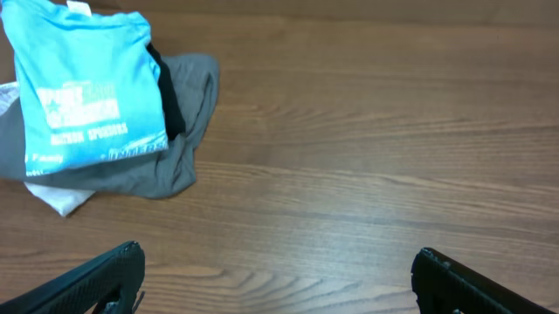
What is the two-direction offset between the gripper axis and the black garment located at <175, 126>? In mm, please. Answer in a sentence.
The gripper should go 158 millimeters left and 72 millimeters down.
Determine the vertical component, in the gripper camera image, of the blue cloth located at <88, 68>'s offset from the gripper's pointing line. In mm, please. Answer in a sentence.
Moving 16 millimeters up aligns it.
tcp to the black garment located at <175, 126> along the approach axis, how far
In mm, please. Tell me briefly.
Approximately 333 millimeters.
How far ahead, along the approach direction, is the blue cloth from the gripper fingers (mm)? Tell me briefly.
Something like 307 millimeters.
